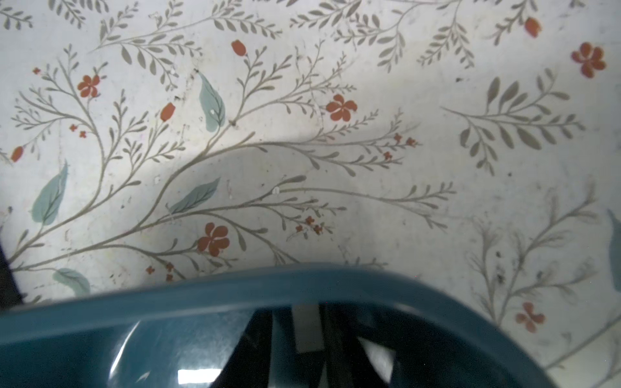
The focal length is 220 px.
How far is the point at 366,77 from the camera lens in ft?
0.376

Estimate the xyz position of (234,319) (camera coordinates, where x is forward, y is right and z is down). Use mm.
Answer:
(101, -30, 57)

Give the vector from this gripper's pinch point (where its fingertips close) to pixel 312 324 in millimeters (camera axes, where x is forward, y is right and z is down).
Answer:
(3, 7, 6)

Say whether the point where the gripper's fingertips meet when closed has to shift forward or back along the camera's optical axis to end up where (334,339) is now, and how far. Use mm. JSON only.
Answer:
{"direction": "back", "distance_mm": 20}

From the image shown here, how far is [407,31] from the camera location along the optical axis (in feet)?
0.381

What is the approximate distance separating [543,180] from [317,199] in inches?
4.35

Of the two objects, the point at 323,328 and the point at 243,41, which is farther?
the point at 243,41

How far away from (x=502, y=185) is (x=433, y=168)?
3.3 centimetres

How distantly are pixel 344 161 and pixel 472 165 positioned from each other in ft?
0.208

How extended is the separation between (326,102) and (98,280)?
14.4 centimetres

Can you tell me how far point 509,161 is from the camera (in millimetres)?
108

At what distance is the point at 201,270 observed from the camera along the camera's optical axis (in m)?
0.108

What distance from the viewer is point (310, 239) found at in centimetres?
10.8

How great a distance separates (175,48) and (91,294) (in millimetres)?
128

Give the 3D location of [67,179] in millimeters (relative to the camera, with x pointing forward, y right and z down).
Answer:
(115, -123, -4)

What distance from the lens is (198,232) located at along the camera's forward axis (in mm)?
110

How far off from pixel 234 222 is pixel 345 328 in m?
0.067

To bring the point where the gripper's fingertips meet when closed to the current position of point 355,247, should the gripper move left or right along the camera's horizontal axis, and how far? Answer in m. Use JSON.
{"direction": "right", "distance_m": 0.029}

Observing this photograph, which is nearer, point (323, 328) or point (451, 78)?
point (323, 328)

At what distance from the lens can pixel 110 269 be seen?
11.0cm

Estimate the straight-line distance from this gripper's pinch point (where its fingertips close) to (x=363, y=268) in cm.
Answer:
3.7

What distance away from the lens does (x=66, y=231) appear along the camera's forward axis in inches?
4.45

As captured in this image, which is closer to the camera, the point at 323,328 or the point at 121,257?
the point at 323,328

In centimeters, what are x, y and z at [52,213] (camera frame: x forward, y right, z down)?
(11.4, -13.0, 1.2)

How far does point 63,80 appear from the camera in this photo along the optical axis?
121 mm
